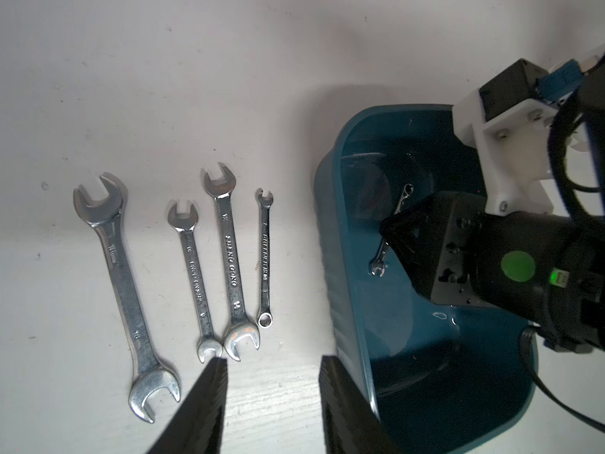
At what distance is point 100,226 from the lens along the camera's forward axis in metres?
0.18

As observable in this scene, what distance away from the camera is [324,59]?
0.26 m

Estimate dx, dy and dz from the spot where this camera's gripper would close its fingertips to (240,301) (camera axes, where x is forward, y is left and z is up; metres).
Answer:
(0.115, 0.043, -0.010)

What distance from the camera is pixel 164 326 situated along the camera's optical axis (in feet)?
0.63

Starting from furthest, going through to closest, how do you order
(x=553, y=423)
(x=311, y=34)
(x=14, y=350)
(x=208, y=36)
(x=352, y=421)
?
(x=553, y=423) → (x=311, y=34) → (x=208, y=36) → (x=14, y=350) → (x=352, y=421)

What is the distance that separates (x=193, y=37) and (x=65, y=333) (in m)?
0.25

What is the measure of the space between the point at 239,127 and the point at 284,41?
0.10 metres

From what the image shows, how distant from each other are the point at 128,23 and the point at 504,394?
440 mm

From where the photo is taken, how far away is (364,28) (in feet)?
0.93

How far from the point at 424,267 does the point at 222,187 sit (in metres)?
0.16

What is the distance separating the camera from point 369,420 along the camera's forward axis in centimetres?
6.7

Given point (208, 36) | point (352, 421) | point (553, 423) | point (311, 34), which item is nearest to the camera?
point (352, 421)

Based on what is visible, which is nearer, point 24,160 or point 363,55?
point 24,160

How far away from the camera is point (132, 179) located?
0.19 m

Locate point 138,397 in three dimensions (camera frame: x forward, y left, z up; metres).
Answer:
(0.179, 0.122, -0.119)

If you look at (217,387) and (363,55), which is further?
(363,55)

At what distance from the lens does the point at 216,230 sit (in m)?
0.21

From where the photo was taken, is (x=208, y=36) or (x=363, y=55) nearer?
(x=208, y=36)

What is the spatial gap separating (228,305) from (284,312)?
5.0 cm

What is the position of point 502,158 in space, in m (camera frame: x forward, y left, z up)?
(0.170, -0.122, 0.040)

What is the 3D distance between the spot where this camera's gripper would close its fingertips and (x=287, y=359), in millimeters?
142

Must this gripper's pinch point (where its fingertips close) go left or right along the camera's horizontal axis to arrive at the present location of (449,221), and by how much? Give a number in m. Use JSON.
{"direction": "right", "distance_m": 0.097}

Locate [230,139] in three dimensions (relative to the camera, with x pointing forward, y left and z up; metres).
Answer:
(0.221, 0.066, 0.074)

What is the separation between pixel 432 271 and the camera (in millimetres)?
166

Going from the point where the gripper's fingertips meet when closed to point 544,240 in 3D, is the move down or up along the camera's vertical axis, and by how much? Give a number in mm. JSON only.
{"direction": "up", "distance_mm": 43}

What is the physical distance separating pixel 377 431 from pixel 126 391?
20.0cm

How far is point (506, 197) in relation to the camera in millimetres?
164
